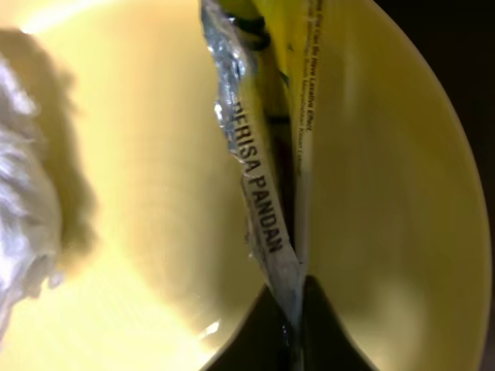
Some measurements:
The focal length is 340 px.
Prompt: Compute the lateral displacement of the motion-blurred wrapper @ (9, 204) from the center of the fingertips. Don't use digits.
Response: Three inches to the left

Prompt: In the tool frame, where vertically is the motion-blurred wrapper @ (9, 204) compared with the gripper's line of pointing? Don't use digits.
Response: One inch up

Prompt: So is the yellow plate @ (144, 310) left of the fingers, or right of them?
Response: Left

Prompt: Give me the depth of the motion-blurred wrapper @ (9, 204). Don't use digits.
Response: Three inches

Prompt: Estimate how far from the lens the yellow plate @ (144, 310) is. Don't use digits.
Response: Four inches

